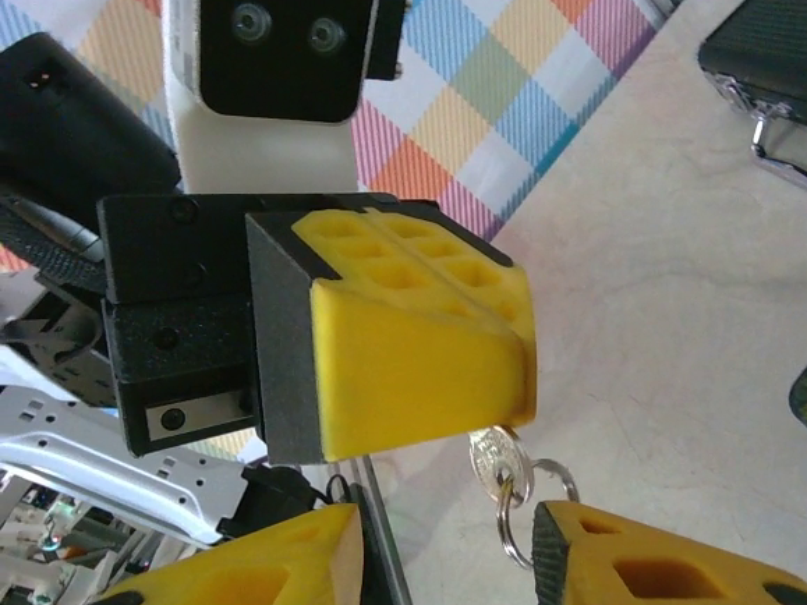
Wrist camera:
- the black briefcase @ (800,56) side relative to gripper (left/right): right
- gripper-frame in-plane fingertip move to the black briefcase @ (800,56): right 239 mm / up 74 mm
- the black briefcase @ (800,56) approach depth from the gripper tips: 339 mm
